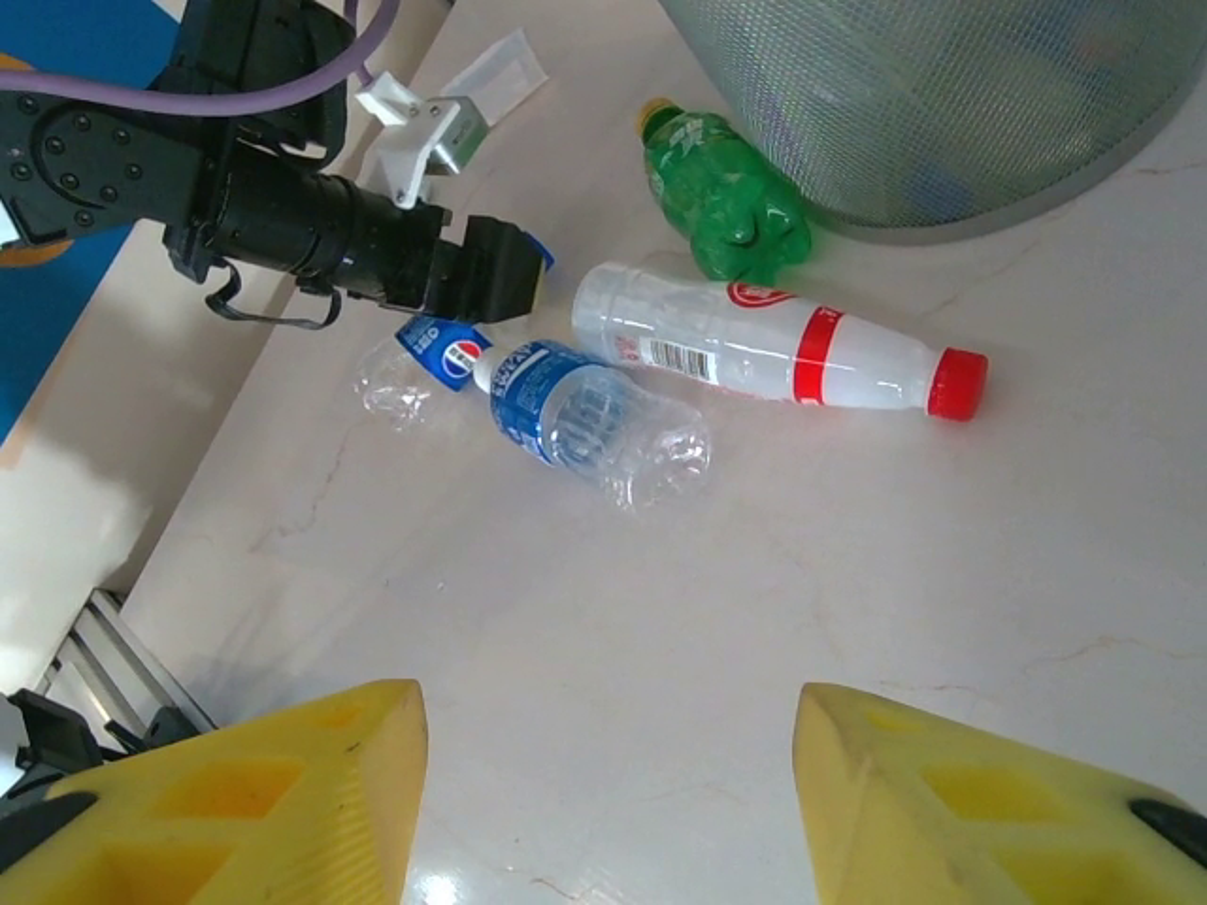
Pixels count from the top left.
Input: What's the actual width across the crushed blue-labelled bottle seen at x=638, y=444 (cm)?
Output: Maybe 5.7 cm.
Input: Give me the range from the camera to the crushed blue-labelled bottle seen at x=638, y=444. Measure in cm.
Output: The depth is 35.8 cm.
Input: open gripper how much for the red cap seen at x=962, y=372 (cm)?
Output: Something like 1.9 cm.
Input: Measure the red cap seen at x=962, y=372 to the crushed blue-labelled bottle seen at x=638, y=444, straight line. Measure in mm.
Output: I get 145 mm.
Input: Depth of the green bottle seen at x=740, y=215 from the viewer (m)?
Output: It's 0.379 m away.
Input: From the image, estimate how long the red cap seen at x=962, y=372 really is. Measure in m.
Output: Roughly 0.029 m.
